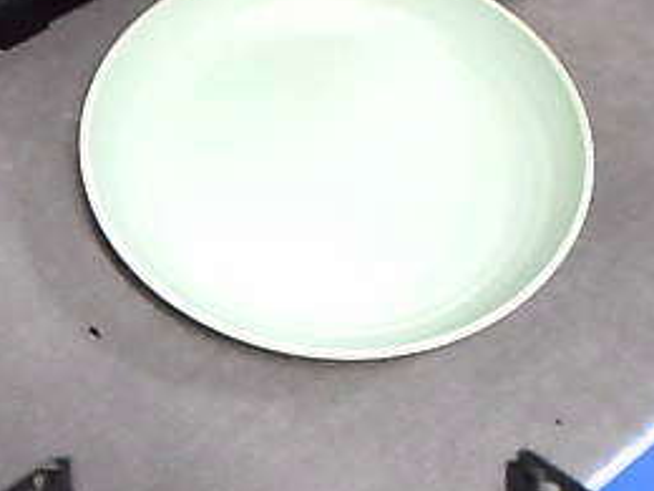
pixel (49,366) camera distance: 0.42 m
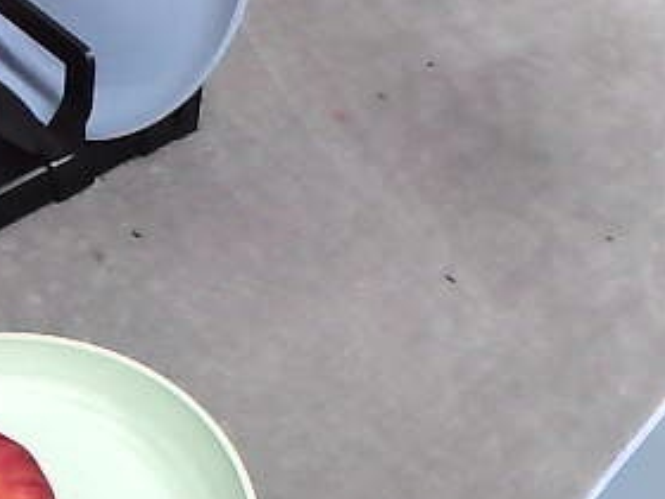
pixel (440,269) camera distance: 0.59 m
